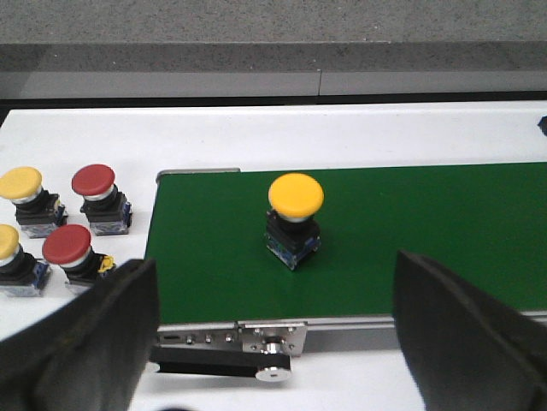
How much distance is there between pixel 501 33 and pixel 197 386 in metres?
0.51

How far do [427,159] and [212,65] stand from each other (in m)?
0.29

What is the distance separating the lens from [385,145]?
20.49 inches

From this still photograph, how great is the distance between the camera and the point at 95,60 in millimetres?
510

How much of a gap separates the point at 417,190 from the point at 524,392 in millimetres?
335

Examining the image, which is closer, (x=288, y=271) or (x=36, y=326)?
(x=36, y=326)

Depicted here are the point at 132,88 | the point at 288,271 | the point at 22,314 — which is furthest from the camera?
the point at 132,88

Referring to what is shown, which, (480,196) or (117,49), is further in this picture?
(117,49)

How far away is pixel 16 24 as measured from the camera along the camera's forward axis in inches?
20.19

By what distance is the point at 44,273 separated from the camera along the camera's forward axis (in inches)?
15.30

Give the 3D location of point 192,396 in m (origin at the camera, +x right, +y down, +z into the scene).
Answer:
(-0.065, 0.167, 0.338)

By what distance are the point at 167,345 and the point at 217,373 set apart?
0.145 feet

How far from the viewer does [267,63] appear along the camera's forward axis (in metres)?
0.52

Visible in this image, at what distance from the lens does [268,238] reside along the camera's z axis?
1.092 feet

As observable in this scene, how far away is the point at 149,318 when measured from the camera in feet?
0.35

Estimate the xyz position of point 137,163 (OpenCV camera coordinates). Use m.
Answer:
(-0.163, -0.027, 0.498)

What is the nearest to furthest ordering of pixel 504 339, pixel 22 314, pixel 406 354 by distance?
pixel 504 339, pixel 406 354, pixel 22 314

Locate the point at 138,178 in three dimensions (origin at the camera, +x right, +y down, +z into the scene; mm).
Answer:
(-157, -9, 484)

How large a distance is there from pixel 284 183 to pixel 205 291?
0.348ft

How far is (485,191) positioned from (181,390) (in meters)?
0.32

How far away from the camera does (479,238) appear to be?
353 mm

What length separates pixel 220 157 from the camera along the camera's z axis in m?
0.51

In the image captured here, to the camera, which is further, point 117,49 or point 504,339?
point 117,49
